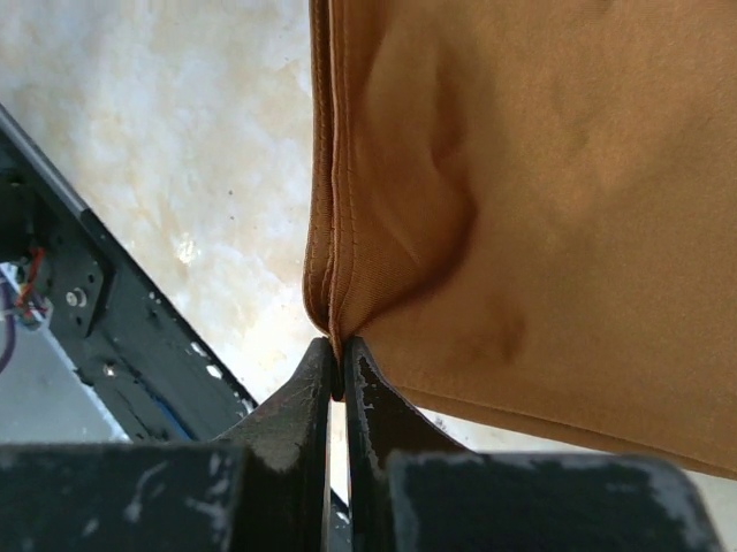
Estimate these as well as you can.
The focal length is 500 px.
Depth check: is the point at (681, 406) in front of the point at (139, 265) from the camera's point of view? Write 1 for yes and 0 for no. 1
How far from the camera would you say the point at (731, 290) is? 15.1 cm
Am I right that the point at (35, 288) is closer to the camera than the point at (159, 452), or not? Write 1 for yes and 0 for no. 0
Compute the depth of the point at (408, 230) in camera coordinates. 18.1 cm
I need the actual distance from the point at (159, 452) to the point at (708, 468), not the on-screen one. 18.6 cm
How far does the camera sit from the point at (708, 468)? 16.2 cm
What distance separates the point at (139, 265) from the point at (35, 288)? 12.5 cm
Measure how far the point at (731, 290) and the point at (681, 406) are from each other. 4.1 cm
